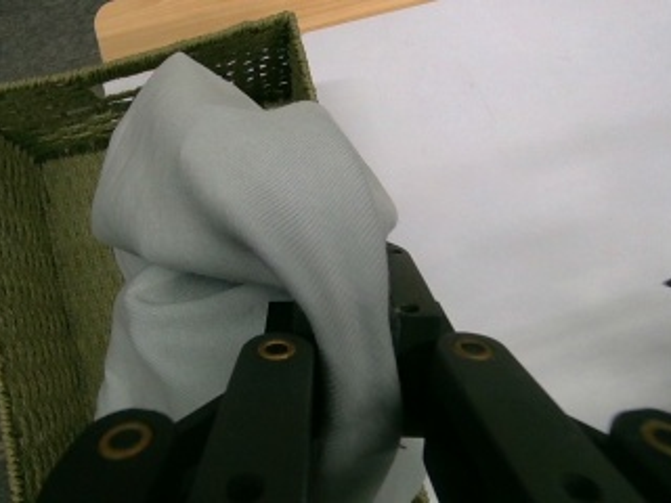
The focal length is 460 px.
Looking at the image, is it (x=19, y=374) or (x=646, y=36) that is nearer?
(x=19, y=374)

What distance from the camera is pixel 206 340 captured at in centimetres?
11.6

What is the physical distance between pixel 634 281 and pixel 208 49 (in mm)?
441

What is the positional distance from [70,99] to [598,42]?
506 mm

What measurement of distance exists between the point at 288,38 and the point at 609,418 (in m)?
0.440

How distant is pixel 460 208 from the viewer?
1.472ft

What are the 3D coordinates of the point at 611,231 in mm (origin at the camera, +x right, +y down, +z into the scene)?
(267, -19, 462)

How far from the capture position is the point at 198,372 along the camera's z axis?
116 mm

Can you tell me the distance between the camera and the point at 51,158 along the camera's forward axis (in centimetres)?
40.5

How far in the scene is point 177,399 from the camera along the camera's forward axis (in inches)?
4.65

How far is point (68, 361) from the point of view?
37.1cm

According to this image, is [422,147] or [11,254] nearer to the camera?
[11,254]

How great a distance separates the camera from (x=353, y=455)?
3.16 inches

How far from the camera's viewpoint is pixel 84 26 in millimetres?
1088

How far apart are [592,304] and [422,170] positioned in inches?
8.13

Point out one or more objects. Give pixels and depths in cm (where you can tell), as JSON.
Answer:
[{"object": "cloth", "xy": [246, 242]}, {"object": "basket", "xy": [36, 242], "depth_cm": 37.1}]

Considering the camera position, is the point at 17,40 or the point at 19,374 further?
the point at 17,40

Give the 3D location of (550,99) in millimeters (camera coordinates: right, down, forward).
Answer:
(214, -152, 471)
